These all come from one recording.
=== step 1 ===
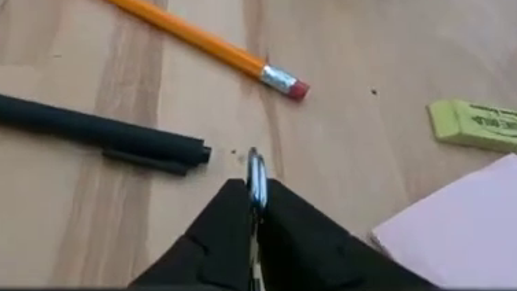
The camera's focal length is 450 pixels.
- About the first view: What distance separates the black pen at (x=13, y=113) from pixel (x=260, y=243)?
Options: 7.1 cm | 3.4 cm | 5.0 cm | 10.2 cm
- 10.2 cm
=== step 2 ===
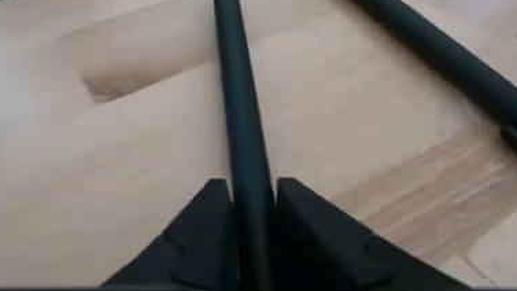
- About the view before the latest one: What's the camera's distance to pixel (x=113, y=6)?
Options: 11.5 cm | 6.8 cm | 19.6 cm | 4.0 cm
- 19.6 cm
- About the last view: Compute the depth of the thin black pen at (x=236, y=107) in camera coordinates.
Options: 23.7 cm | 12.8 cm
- 12.8 cm
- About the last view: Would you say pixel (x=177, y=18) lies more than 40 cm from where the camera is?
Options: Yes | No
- No
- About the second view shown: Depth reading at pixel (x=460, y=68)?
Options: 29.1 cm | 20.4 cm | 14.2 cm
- 14.2 cm
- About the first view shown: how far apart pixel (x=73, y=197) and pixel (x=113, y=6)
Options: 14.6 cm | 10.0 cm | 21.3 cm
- 10.0 cm
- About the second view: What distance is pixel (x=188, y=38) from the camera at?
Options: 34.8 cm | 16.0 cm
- 16.0 cm
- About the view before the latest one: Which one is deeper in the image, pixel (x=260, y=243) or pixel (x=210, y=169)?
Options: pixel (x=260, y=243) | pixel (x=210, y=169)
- pixel (x=210, y=169)
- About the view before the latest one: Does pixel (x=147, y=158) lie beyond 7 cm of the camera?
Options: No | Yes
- Yes
